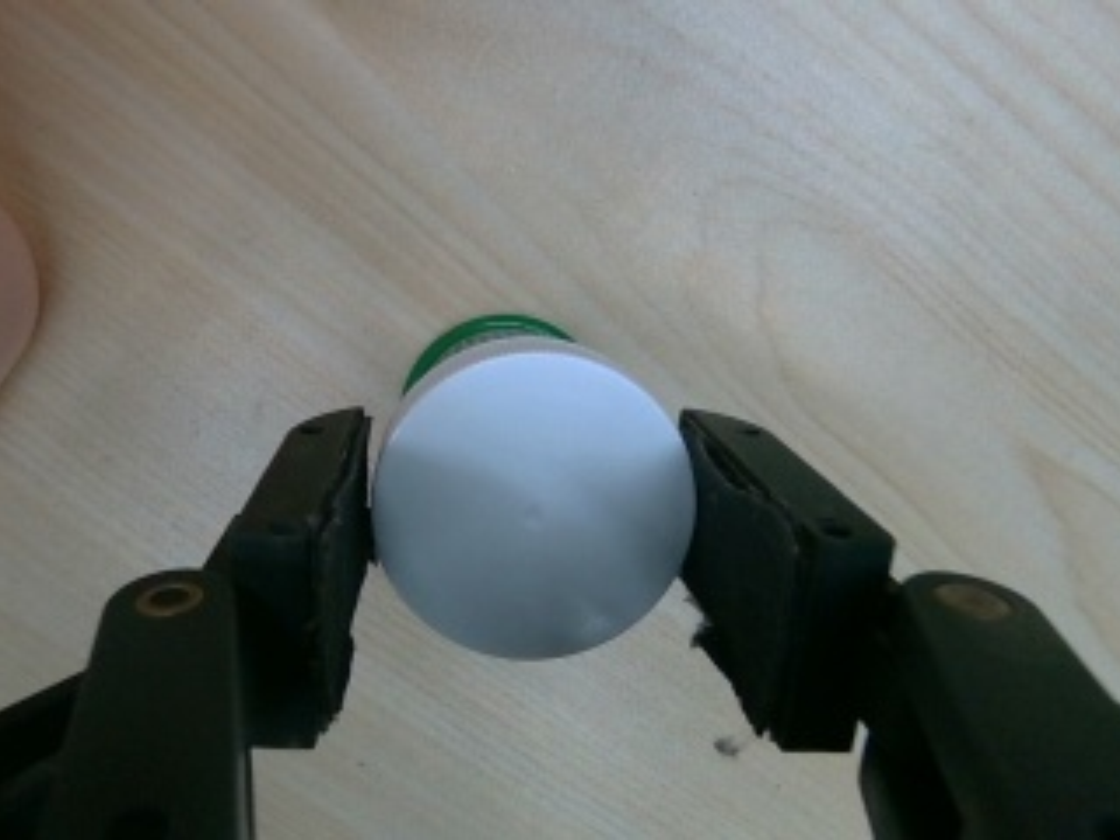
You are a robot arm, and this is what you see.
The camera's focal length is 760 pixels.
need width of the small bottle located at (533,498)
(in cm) About 3.7 cm.
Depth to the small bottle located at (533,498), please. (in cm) The depth is 8.5 cm.
